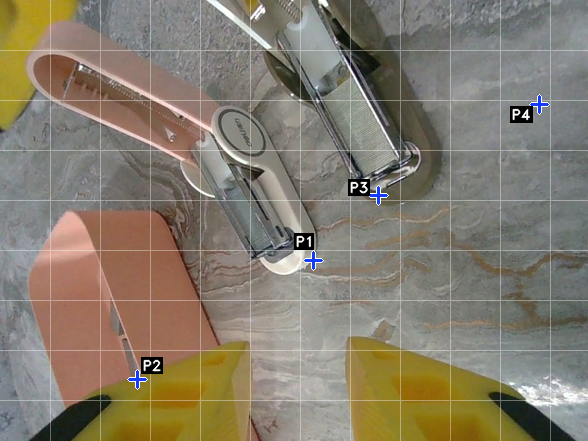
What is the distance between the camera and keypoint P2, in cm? 7.1 cm
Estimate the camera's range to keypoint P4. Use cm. 8.8 cm
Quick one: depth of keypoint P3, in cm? 11.0 cm
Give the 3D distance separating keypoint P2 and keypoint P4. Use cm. 11.1 cm
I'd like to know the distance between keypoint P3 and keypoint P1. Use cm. 4.3 cm
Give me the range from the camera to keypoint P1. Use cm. 14.0 cm
